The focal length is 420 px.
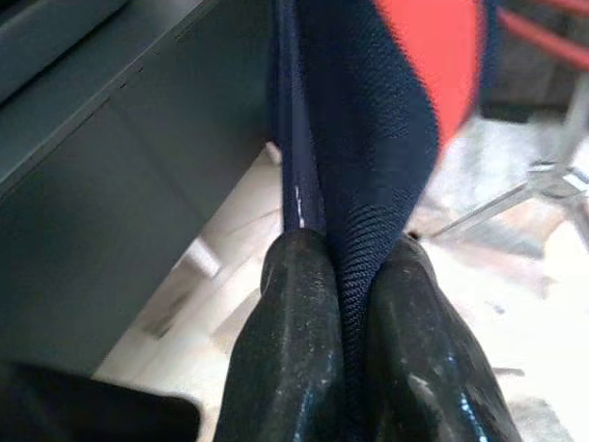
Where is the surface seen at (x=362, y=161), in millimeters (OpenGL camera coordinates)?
(12, 10, -70)

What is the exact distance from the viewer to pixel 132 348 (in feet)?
2.996

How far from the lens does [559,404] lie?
65.6cm

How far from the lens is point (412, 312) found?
0.059 meters

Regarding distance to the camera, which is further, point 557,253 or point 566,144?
point 557,253

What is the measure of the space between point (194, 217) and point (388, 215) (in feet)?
2.503

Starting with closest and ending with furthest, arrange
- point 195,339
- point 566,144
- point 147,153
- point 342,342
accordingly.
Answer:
1. point 342,342
2. point 566,144
3. point 147,153
4. point 195,339

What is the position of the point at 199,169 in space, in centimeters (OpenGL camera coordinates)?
(-17.6, 9.6, -79.2)

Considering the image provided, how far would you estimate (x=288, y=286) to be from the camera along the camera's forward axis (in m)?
0.064

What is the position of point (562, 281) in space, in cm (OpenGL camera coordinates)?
(50.9, -11.5, -76.8)

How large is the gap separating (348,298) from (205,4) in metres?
0.766

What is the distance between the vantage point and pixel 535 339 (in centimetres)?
72.3

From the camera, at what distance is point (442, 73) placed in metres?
0.068

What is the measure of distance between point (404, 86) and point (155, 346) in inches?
36.81

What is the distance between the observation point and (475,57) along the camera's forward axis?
69 millimetres

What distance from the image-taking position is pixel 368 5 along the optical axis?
68 millimetres

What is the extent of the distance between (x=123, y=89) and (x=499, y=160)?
2.636 feet

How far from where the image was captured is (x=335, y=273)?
0.069 metres

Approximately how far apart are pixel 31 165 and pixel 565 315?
2.887 ft

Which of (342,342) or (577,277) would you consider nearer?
(342,342)

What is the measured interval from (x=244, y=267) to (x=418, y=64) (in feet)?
2.992

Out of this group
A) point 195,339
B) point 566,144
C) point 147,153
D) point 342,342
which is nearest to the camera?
point 342,342
